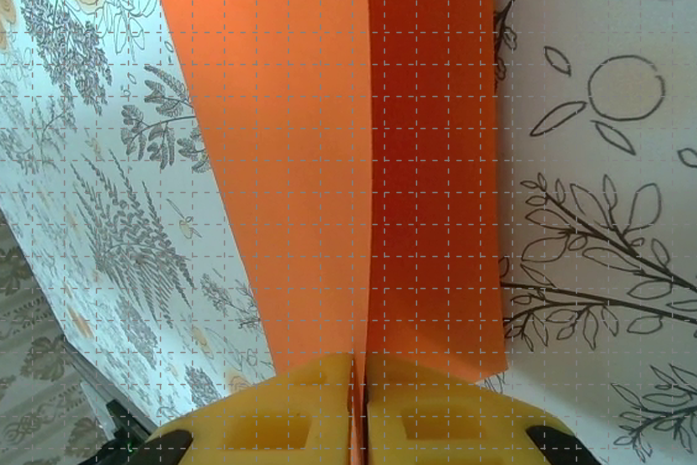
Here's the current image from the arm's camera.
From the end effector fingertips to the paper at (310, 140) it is 4.8cm.
